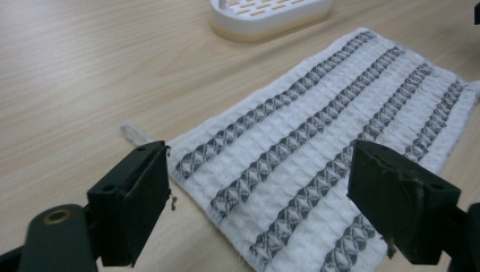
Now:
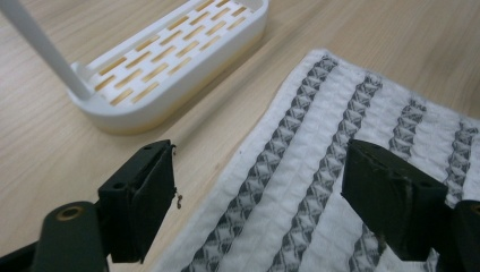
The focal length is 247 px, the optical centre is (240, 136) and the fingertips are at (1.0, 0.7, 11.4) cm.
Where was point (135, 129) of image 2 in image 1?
[243, 36]
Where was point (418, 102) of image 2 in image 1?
[429, 65]
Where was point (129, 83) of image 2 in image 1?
[248, 7]
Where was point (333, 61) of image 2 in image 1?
[373, 34]
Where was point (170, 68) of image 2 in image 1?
[272, 6]
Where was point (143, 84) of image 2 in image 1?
[256, 9]
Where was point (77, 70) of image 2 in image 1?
out of view
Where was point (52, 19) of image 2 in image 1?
out of view
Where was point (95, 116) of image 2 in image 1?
[224, 16]
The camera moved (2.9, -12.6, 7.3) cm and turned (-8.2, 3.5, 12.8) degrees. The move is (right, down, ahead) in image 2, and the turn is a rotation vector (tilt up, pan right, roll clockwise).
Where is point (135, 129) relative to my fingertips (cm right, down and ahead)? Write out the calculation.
Match in image 1: (243, 36)
Lens distortion: small
Without the rotation = (243, 36) rotated by (8.2, -3.5, -12.8) degrees = (200, -4)
Parallax in y = -4 - 129 = -133 px
Pixels from centre = -4 - 136 = -140 px
Depth = (focal length · move down - pixels from centre · move ahead) / parallax = (247 · (-12.6) - (-140) · 7.3) / (-133) = (-3112.2 - (-1022)) / (-133) = -2090.2 / (-133) = 15.7 cm
Right of the camera = (x - centre x) · depth / focal length = (135 - 240) · 15.7 / 247 = -6.7 cm
Down from the camera = (y - centre y) · depth / focal length = (129 - 136) · 15.7 / 247 = -0.4 cm
Offset = (right, down, depth) - fingertips = (-6.7, -0.4, 15.7) - (1.0, 0.7, 11.4) = (-7.7, -1.1, 4.3) cm
Is that point where the fingertips would close? no
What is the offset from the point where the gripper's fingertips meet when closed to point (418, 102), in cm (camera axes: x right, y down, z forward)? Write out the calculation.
Match in image 1: (429, 65)
Lens distortion: small
Without the rotation = (429, 65) rotated by (8.2, -3.5, -12.8) degrees = (393, -11)
Parallax in y = -11 - 102 = -113 px
Pixels from centre = -11 - 136 = -147 px
Depth = (focal length · move down - pixels from centre · move ahead) / parallax = (247 · (-12.6) - (-147) · 7.3) / (-113) = (-3112.2 - (-1073.1)) / (-113) = -2039.1 / (-113) = 18.0 cm
Right of the camera ≈ 13.1 cm
Down from the camera ≈ -2.5 cm
Offset = (right, down, depth) - fingertips = (13.1, -2.5, 18.0) - (1.0, 0.7, 11.4) = (12.1, -3.2, 6.6) cm
Is that point where the fingertips would close? no
